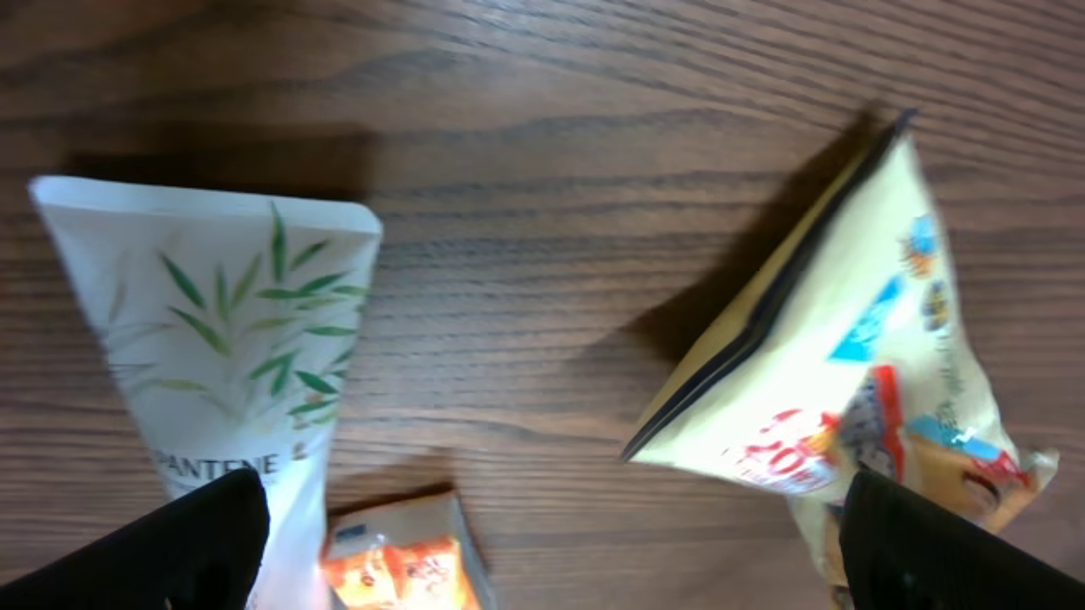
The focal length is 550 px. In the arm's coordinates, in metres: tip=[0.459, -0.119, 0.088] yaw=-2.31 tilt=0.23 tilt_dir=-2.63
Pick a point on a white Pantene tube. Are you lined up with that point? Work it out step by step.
White Pantene tube: pixel (221, 277)
Going straight down, the gripper lands at: (476, 266)
Offset right in the image ~ -0.065 m
Offset up in the image ~ 0.015 m
Image right, in the arm's axes = (cos(yaw), sin(yaw)) = (cos(-2.31), sin(-2.31)) = (-0.674, -0.739)
Image up, in the arm's axes = (-sin(yaw), cos(yaw)) = (0.739, -0.674)
Move = offset right * image right + offset up * image up = -0.065 * (-0.674, -0.739) + 0.015 * (0.739, -0.674) = (0.055, 0.038) m
Goal = tip + move = (0.459, -0.119) + (0.055, 0.038) = (0.514, -0.081) m
Length of the move = sqrt(0.055**2 + 0.038**2) = 0.067 m
Lined up (within 0.02 m)? 0.067 >= 0.02, so no
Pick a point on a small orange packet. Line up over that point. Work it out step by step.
Small orange packet: pixel (400, 565)
Going straight down, the gripper lands at: (476, 266)
Offset right in the image ~ -0.036 m
Offset up in the image ~ -0.106 m
Image right, in the arm's axes = (cos(yaw), sin(yaw)) = (cos(-2.31), sin(-2.31)) = (-0.674, -0.739)
Image up, in the arm's axes = (-sin(yaw), cos(yaw)) = (0.739, -0.674)
Move = offset right * image right + offset up * image up = -0.036 * (-0.674, -0.739) + (-0.106) * (0.739, -0.674) = (-0.054, 0.098) m
Goal = tip + move = (0.459, -0.119) + (-0.054, 0.098) = (0.405, -0.021) m
Length of the move = sqrt((-0.054)**2 + 0.098**2) = 0.112 m
Lined up to begin with (within 0.02 m)? 0.112 >= 0.02, so no
